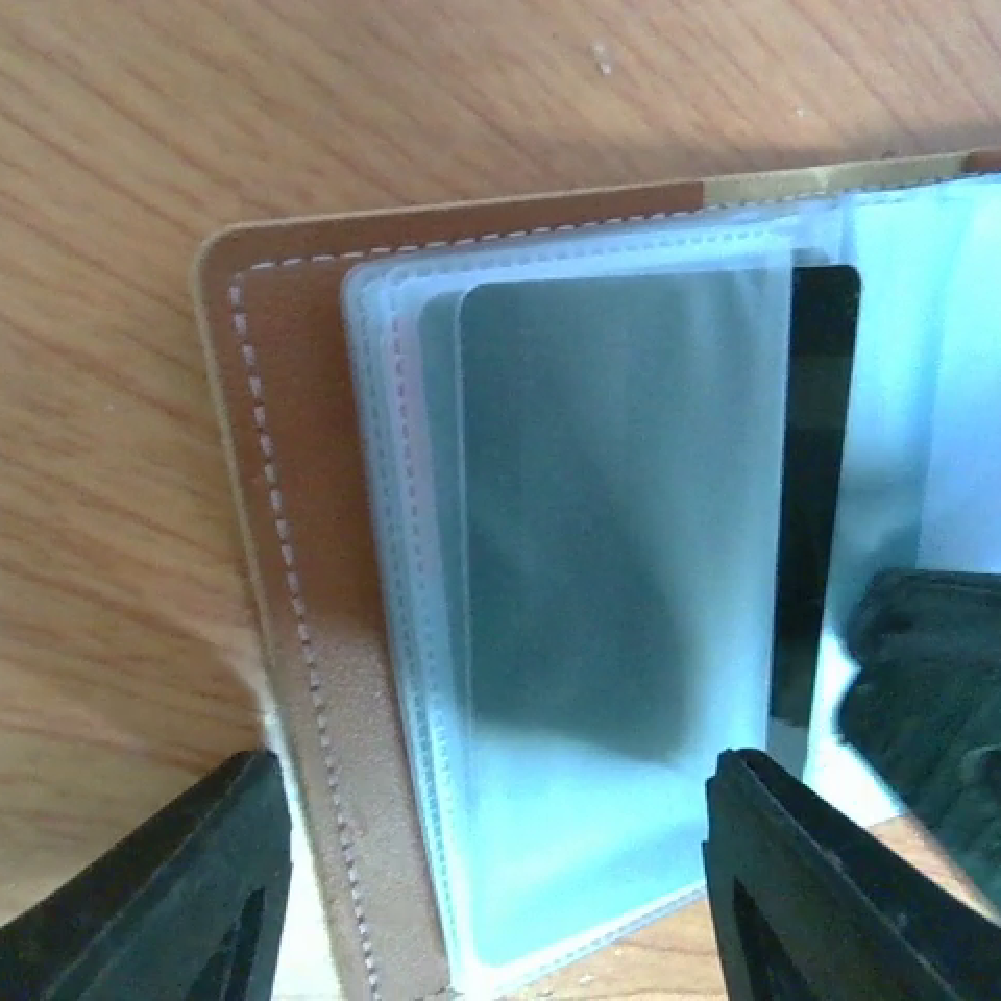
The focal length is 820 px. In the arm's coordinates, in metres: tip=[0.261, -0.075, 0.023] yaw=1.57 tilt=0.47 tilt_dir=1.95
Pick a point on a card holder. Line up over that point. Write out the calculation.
Card holder: at (290, 522)
Where the gripper would land: (486, 790)
Offset right in the picture ≈ -0.020 m
Offset up in the picture ≈ 0.034 m
Picture right, in the arm's axes = (cos(yaw), sin(yaw)) = (cos(1.57), sin(1.57)) = (0.001, 1.000)
Picture up, in the arm's axes = (-sin(yaw), cos(yaw)) = (-1.000, 0.001)
Move = offset right × picture right + offset up × picture up = -0.020 × (0.001, 1.000) + 0.034 × (-1.000, 0.001) = (-0.034, -0.020) m
New position = tip + move = (0.261, -0.075) + (-0.034, -0.020) = (0.227, -0.095) m
Length of the move = √((-0.034)² + (-0.020)²) = 0.039 m
Lined up to begin with (within 0.02 m)? 0.039 ≥ 0.02, so no
